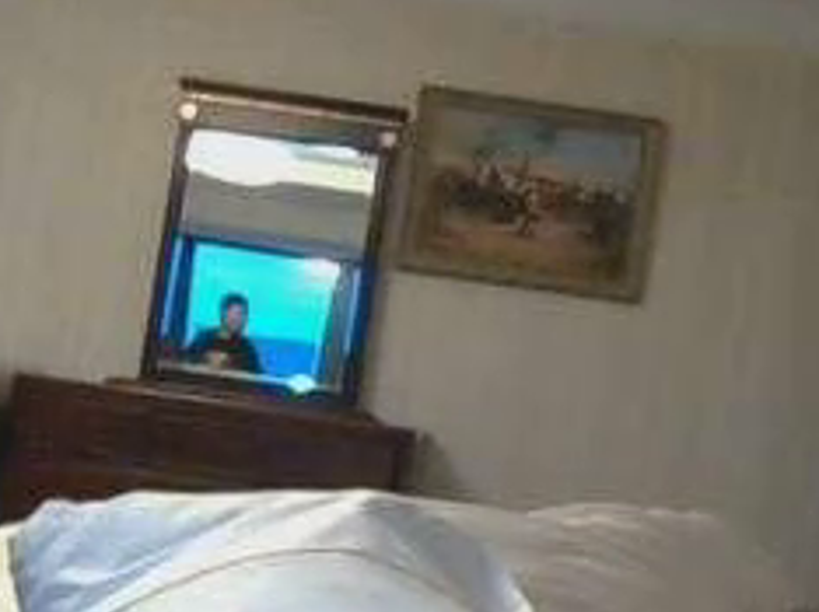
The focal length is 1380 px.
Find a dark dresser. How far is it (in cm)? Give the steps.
Position in the image: (85, 435)
Edge pixels: (8, 445), (411, 445)
Size in pixels = 411 - 8 = 403 px
Real size ~ 113.1 cm
Distance from the camera = focal length * real size / size in pixels = 1380 * 113.1 / 403 = 387.3 cm
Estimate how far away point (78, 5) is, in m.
4.400
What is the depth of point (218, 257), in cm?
434.9
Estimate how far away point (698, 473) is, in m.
4.387
